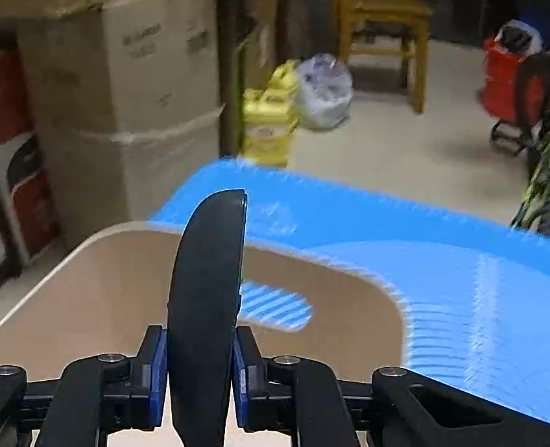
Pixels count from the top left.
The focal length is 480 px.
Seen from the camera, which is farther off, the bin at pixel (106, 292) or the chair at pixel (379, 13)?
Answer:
The chair
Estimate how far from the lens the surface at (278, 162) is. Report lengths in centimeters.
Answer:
149.7 cm
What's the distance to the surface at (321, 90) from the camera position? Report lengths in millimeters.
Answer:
1704 mm
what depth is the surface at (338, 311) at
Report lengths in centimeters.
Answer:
28.8 cm
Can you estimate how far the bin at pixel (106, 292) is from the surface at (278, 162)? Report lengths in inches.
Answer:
47.8 in
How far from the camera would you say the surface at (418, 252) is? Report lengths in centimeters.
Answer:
47.9 cm
